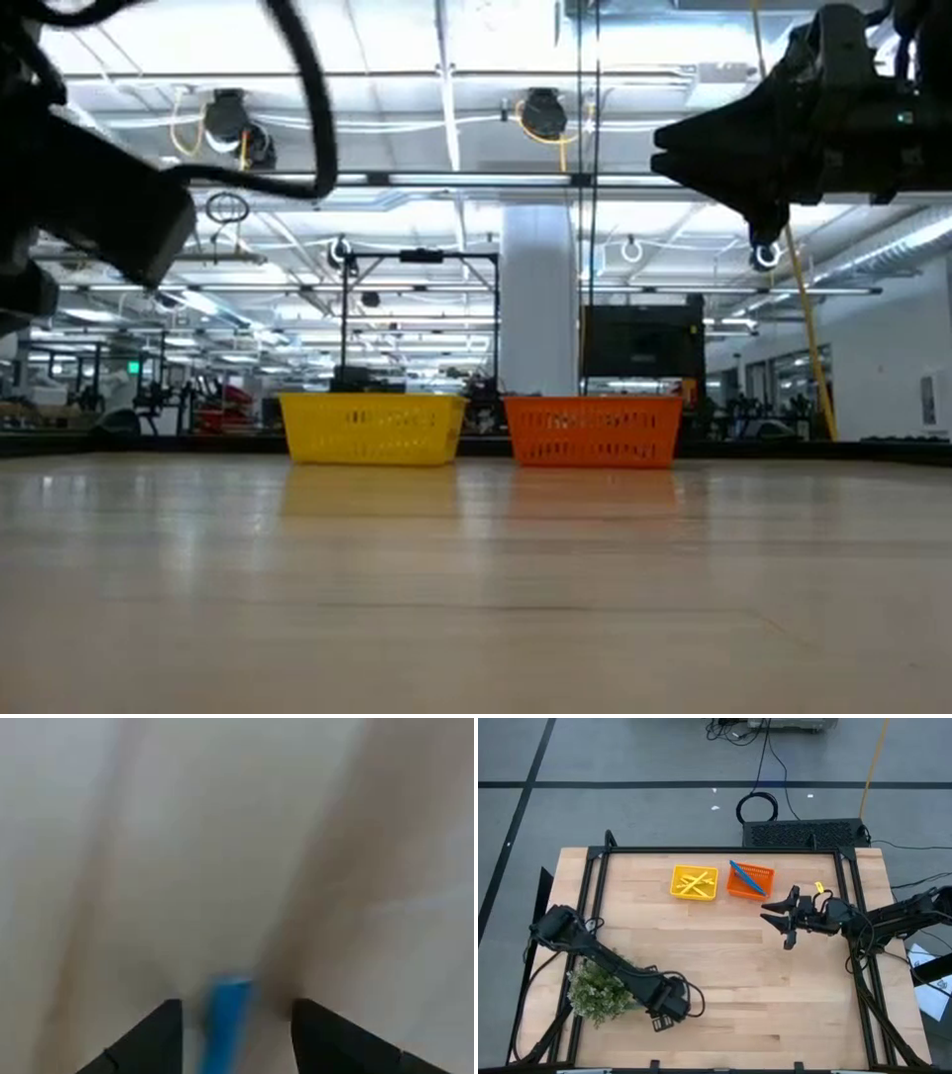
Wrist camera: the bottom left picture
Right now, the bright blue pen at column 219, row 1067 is two centimetres from the gripper tips.
